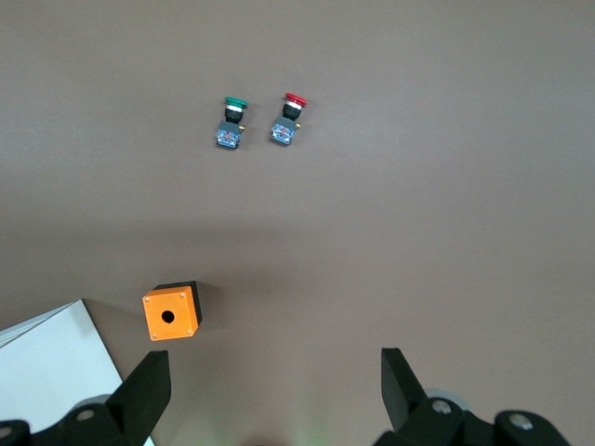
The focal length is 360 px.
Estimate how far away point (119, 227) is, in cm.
63.2
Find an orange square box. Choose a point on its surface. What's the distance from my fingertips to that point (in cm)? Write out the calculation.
Where the fingertips would meet: pixel (275, 355), depth ≈ 16.4 cm
Orange square box: pixel (172, 307), depth ≈ 58.9 cm
Forward = object depth − fingertip depth = 58.9 − 16.4 = 42.5 cm
Right of the fingertips ≈ -19.8 cm
Down from the fingertips ≈ 7.6 cm
Total distance = √(forward² + right² + down²) = √(42.5² + (-19.8)² + 7.6²) = 47.5 cm
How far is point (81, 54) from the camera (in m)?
0.588
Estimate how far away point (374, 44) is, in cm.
58.7
